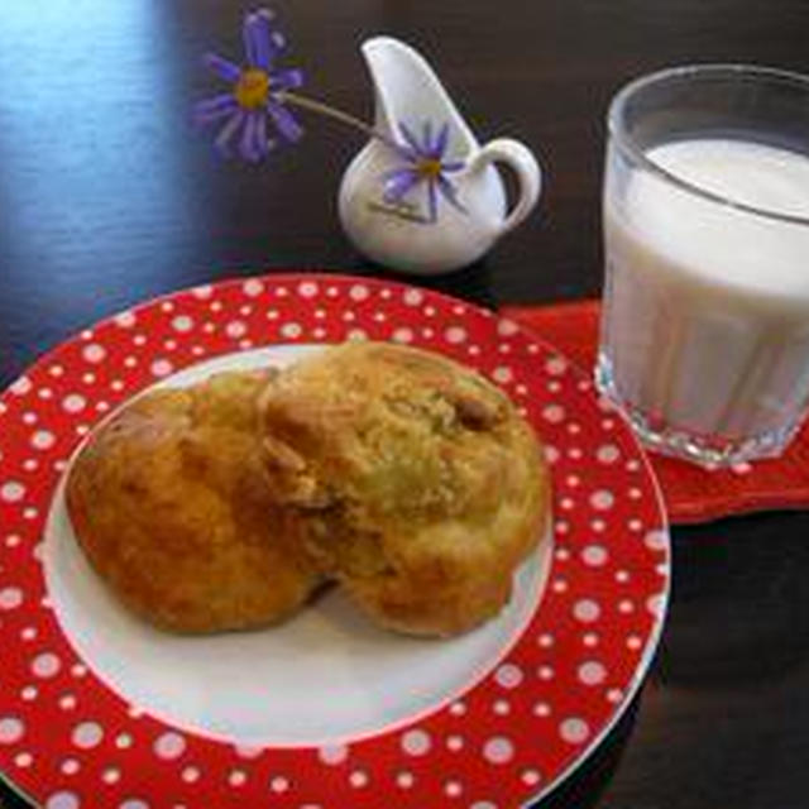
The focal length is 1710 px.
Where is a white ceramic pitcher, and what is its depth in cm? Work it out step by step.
Position in the image: (470, 183)
Endpoints: (379, 37), (458, 267)
Size in the image = √((458 − 379)² + (267 − 37)²) = 243 px
Actual size ≈ 8.8 cm
Depth = focal length × actual size ÷ size in the image = 1710 × 8.8 ÷ 243 = 61.9 cm
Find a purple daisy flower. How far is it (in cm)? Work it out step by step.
Position in the image: (252, 92)
Endpoints: (243, 157), (264, 9)
Size in the image = √((264 − 243)² + (157 − 9)²) = 149 px
Actual size ≈ 5.2 cm
Depth = focal length × actual size ÷ size in the image = 1710 × 5.2 ÷ 149 = 59.7 cm
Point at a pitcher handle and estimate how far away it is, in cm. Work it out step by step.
Position in the image: (522, 172)
Endpoints: (501, 138), (527, 215)
Size in the image = √((527 − 501)² + (215 − 138)²) = 81 px
Actual size ≈ 2.9 cm
Depth = focal length × actual size ÷ size in the image = 1710 × 2.9 ÷ 81 = 61.2 cm
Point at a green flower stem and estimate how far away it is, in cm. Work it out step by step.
Position in the image: (331, 114)
Endpoints: (278, 92), (396, 144)
Size in the image = √((396 − 278)² + (144 − 92)²) = 129 px
Actual size ≈ 4.5 cm
Depth = focal length × actual size ÷ size in the image = 1710 × 4.5 ÷ 129 = 59.7 cm
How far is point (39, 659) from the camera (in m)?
0.499
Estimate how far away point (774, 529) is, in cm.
56.0
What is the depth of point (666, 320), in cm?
58.2
